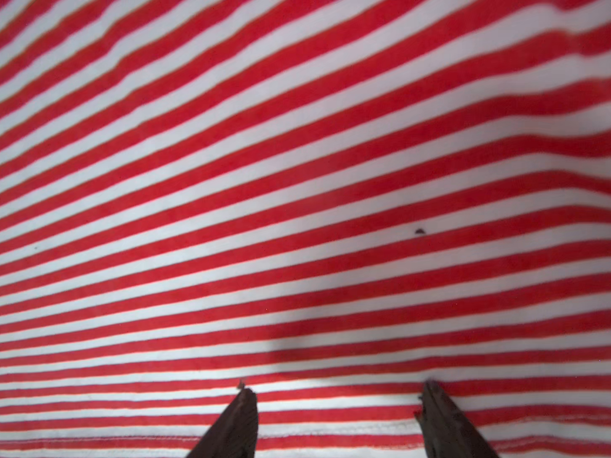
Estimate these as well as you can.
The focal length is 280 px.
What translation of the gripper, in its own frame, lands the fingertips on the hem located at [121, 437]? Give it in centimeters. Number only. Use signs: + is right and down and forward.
-11.9, 6.6, 2.9
